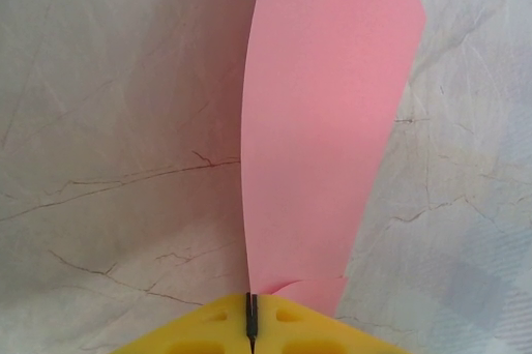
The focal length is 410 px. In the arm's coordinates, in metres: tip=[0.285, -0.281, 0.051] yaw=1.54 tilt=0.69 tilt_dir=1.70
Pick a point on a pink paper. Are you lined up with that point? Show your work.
Pink paper: at (336, 27)
Spot straight below the gripper: (180, 255)
Gap right in the picture ≈ 0.056 m
Gap up in the picture ≈ 0.061 m
Picture right, in the arm's axes = (cos(yaw), sin(yaw)) = (cos(1.54), sin(1.54)) = (0.031, 1.000)
Picture up, in the arm's axes = (-sin(yaw), cos(yaw)) = (-1.000, 0.031)
Move = gap right · picture right + gap up · picture up = 0.056 · (0.031, 1.000) + 0.061 · (-1.000, 0.031) = (-0.059, 0.058) m
New position = tip + move = (0.285, -0.281) + (-0.059, 0.058) = (0.226, -0.223) m
Distance to move = √((-0.059)² + 0.058²) = 0.083 m
Lined up (within 0.02 m)? 0.083 ≥ 0.02, so no
